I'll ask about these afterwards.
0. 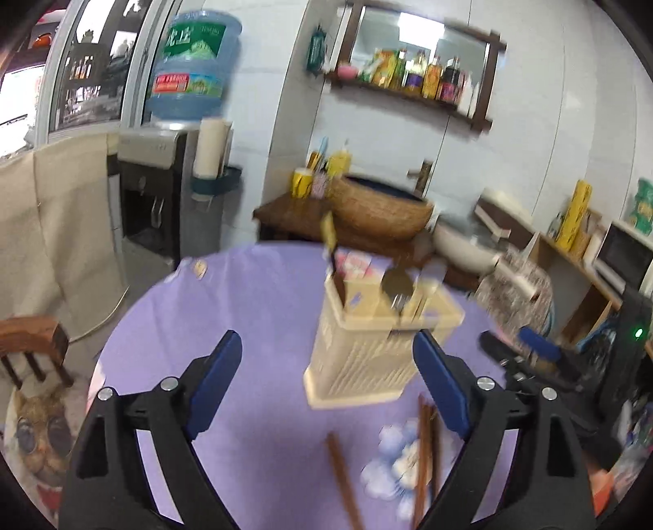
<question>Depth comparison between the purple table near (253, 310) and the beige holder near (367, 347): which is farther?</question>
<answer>purple table</answer>
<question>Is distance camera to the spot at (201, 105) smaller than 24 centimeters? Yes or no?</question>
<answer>no</answer>
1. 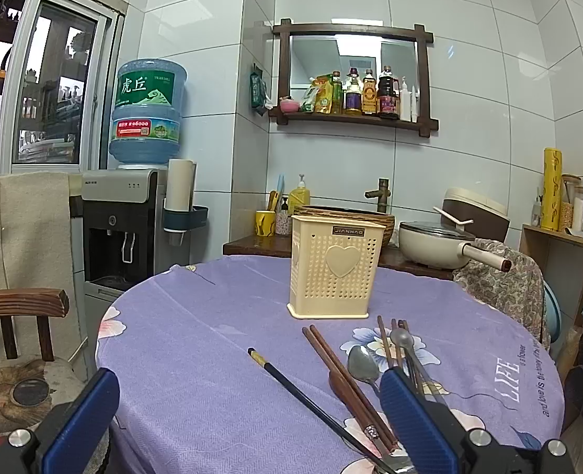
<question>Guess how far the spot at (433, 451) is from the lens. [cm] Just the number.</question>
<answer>6.8</answer>
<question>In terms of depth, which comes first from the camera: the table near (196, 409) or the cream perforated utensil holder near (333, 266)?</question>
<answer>table</answer>
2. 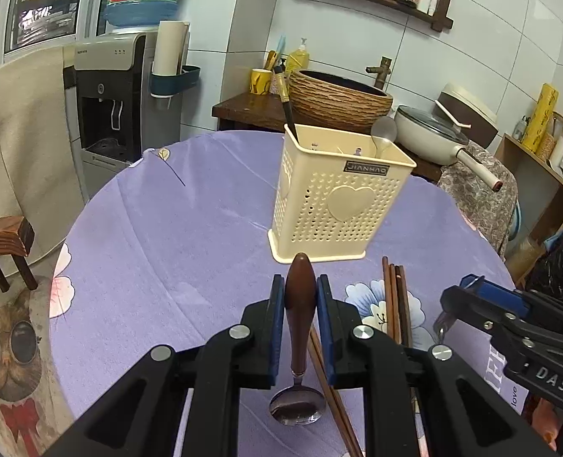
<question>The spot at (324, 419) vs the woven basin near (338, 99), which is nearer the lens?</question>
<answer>spot at (324, 419)</answer>
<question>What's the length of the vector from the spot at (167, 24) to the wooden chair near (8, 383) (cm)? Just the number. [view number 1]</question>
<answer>141.5</answer>
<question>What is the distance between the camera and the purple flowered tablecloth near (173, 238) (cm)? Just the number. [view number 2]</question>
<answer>31.3</answer>
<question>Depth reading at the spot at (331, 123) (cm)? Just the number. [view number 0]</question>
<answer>102.1</answer>
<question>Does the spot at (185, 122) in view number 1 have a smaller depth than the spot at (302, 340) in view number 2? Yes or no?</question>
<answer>no</answer>
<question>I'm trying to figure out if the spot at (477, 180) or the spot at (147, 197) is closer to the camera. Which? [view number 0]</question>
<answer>spot at (147, 197)</answer>
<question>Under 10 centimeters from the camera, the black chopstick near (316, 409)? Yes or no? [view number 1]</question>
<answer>no</answer>
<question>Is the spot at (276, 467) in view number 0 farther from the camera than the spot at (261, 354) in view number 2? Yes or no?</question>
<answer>yes</answer>
